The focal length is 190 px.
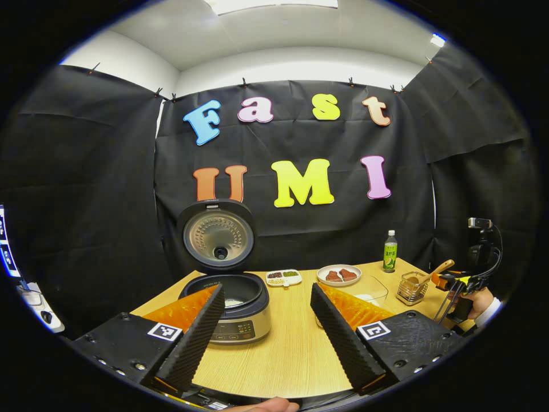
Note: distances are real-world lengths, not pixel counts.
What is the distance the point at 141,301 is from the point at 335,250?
3.933 feet

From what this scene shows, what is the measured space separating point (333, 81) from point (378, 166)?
781 millimetres

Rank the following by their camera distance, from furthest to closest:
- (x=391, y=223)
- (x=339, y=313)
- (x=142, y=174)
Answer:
(x=391, y=223) → (x=142, y=174) → (x=339, y=313)

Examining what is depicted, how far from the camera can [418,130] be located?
0.876 metres

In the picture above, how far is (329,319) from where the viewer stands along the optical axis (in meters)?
0.099

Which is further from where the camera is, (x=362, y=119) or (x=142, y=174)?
(x=362, y=119)

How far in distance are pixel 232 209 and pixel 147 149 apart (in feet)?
2.957

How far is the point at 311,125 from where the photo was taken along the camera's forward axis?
998 mm

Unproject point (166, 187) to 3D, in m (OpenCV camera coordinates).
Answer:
(-0.649, -0.125, 0.945)

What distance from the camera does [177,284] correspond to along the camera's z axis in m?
0.653

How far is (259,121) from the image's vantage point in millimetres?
993

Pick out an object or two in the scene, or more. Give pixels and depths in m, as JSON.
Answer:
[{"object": "rice cooker", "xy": [235, 306], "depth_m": 0.315}]

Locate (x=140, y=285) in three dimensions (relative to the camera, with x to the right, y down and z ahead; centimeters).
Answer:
(-75.4, 50.0, 71.4)

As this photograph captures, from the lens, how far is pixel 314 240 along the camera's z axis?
3.257ft

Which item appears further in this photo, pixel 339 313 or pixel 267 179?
pixel 267 179

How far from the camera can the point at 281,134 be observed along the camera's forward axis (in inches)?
39.45

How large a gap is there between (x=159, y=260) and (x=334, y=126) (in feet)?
4.654

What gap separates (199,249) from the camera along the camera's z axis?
0.457m
